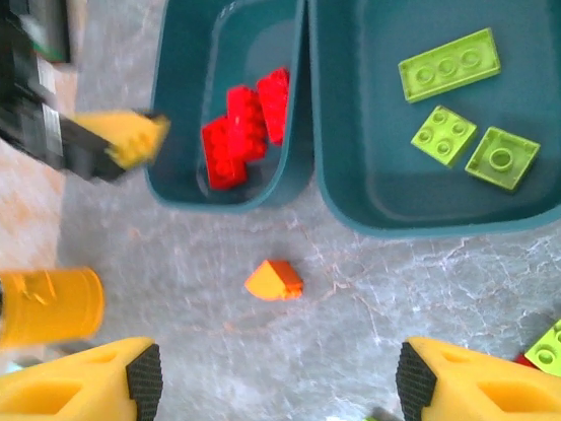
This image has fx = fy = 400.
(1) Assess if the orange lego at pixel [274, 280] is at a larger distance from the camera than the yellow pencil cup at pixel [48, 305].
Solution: No.
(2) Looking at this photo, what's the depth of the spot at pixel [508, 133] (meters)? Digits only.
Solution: 0.252
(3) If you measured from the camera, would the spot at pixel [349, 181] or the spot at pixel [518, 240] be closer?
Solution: spot at pixel [518, 240]
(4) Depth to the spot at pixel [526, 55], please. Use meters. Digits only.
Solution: 0.271
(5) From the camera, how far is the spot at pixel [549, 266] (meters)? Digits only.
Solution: 0.255
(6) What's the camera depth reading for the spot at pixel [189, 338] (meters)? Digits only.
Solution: 0.415
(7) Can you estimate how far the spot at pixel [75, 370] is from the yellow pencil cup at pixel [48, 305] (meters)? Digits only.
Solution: 0.435
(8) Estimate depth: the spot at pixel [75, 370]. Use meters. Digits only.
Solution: 0.072
